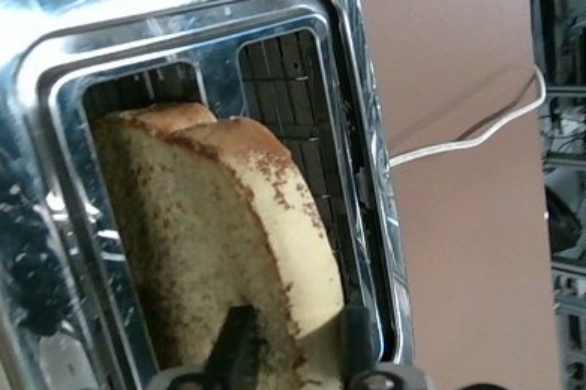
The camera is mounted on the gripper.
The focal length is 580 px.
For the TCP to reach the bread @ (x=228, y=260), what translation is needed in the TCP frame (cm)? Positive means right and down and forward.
[-1.8, -2.5, -0.6]
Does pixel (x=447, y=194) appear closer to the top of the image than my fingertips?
yes
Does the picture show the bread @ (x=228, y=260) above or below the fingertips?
above
